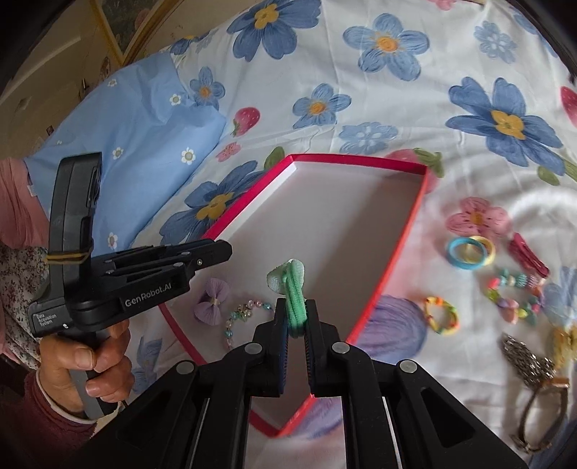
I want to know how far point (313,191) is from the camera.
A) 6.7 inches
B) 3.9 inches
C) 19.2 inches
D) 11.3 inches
D
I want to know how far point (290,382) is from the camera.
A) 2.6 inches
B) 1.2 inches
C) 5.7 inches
C
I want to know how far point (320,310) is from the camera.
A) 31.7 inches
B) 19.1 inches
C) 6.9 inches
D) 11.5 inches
C
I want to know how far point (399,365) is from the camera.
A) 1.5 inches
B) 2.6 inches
B
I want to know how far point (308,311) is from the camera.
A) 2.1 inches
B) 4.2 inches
B
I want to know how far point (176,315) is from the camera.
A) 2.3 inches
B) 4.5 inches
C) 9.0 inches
C
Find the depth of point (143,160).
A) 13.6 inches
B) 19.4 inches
B
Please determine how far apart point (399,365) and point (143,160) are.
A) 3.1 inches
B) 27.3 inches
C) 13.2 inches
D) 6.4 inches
B
